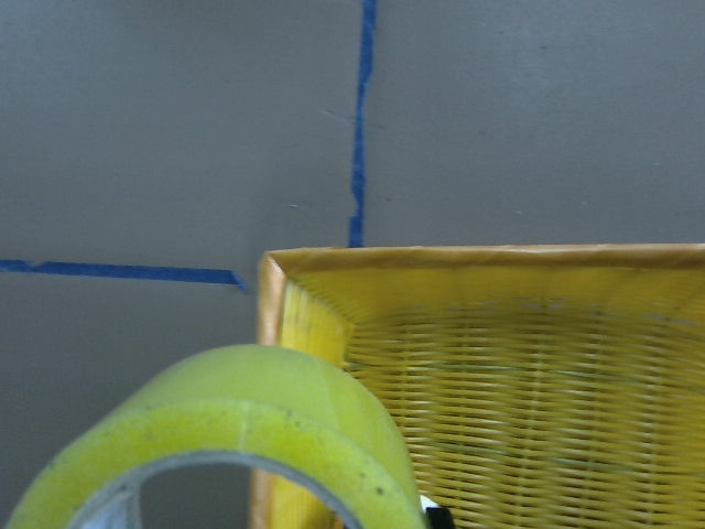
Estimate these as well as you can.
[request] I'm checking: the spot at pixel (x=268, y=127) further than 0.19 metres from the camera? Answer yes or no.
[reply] yes
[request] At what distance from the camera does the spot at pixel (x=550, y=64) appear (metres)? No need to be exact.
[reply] Looks like 0.32 metres.
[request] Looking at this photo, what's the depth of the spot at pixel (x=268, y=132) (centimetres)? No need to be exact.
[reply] That's 37 centimetres.
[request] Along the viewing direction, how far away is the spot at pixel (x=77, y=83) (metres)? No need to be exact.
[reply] Estimated at 0.42 metres.
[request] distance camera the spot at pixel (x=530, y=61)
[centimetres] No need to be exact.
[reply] Depth: 33 centimetres.
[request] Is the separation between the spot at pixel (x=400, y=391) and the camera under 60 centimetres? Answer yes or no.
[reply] yes
